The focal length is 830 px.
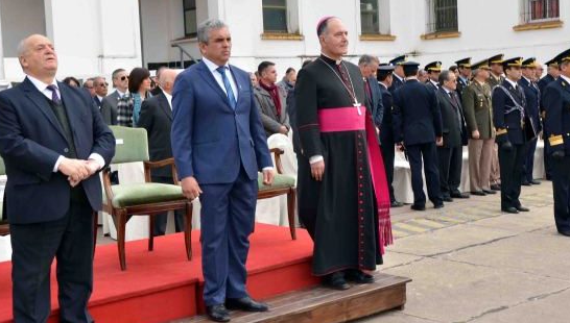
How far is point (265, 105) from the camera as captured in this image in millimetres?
10127

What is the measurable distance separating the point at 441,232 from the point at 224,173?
167 inches

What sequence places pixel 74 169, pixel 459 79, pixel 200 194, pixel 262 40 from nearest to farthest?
1. pixel 74 169
2. pixel 200 194
3. pixel 459 79
4. pixel 262 40

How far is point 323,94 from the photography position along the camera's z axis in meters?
5.68

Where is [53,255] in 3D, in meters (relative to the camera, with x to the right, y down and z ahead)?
(-1.19, 0.49, 4.33)

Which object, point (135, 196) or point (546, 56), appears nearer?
point (135, 196)

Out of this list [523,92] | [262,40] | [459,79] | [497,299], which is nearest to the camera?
[497,299]

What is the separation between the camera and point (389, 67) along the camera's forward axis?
36.6ft

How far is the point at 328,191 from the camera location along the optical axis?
5.66 m

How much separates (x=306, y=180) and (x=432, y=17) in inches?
611

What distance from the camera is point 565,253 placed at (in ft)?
24.2

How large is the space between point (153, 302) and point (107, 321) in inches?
12.0

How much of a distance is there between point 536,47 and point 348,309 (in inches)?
577

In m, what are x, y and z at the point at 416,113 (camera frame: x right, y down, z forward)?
(1.61, -0.60, 10.27)

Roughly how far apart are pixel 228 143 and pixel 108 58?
1057cm

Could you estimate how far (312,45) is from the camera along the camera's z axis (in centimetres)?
1813

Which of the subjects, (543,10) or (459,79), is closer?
(459,79)

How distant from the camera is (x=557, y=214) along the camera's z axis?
26.8 feet

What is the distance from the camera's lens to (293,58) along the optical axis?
17799mm

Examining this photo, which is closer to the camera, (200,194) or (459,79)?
(200,194)

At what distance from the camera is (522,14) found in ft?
62.3

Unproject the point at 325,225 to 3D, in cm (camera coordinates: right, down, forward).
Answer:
(27, 43, 561)

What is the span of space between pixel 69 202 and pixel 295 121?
1.94 meters
